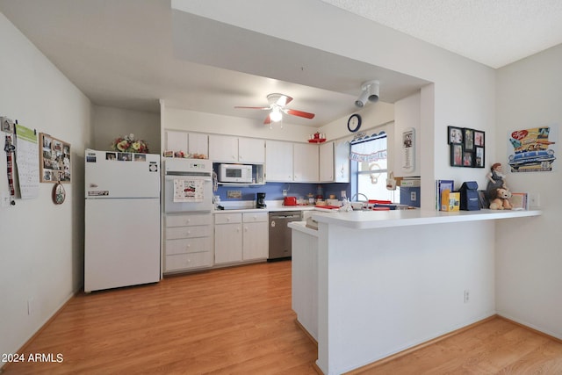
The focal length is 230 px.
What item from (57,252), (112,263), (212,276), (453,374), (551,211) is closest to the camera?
(453,374)

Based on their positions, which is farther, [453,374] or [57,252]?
[57,252]

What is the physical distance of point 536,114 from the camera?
1983 mm

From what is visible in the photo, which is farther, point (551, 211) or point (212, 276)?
point (212, 276)

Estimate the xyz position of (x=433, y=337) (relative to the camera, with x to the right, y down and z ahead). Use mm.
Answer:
(1252, 1234, 1858)

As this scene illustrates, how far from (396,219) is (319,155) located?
341 centimetres

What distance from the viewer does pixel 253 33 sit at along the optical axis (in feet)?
4.31

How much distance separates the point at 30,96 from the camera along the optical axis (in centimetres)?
193

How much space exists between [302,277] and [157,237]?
2.16m

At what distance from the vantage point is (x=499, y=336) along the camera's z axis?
6.29 feet

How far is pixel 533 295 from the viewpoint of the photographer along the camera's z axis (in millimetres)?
1991

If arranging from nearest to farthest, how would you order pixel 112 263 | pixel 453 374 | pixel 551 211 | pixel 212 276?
pixel 453 374
pixel 551 211
pixel 112 263
pixel 212 276

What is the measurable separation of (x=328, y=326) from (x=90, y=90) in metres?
3.80

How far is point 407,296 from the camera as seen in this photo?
1.75 m

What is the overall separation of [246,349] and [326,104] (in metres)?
3.09

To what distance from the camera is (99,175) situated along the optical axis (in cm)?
280

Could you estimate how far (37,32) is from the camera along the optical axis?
184 cm

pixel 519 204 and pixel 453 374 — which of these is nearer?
pixel 453 374

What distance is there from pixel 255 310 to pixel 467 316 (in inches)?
77.8

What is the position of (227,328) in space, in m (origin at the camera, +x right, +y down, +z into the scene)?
(-0.48, 1.27, 2.03)

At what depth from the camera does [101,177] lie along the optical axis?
280cm

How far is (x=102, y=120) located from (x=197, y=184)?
1.82 metres

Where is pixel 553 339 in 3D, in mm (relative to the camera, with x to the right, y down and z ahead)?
(2247, 1252, 1863)
